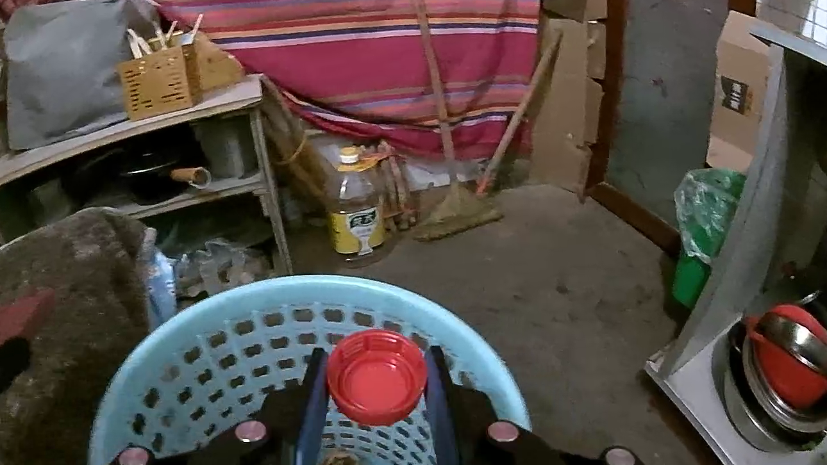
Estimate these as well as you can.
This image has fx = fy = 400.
If you scatter-plot the objects' pixel coordinates on matplotlib's default y-up axes without inverting them, which of the oil bottle at pixel x=357, y=217 or the red lid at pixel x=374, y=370 is plotted higher?

The red lid

Sliding a ruler held flat across the picture from its bottom edge upward, which of the red lid or the oil bottle at pixel x=357, y=217 does the ruler reach first?

The red lid

Dragging the light blue perforated basket at pixel x=207, y=370 to the left in the image: away from the centre or toward the centre?

Away from the centre

Would a stick that only spans the distance from the camera to the red lid be long enough to touch the oil bottle at pixel x=357, y=217 from the camera?

No

